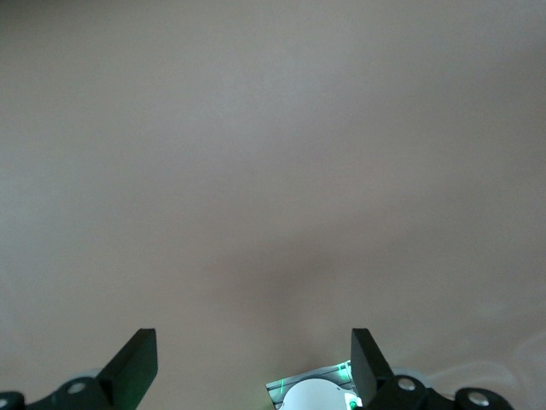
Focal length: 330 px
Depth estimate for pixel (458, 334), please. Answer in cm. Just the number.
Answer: 68.3
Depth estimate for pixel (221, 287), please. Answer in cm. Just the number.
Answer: 67.9
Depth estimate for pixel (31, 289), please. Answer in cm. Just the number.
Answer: 69.4
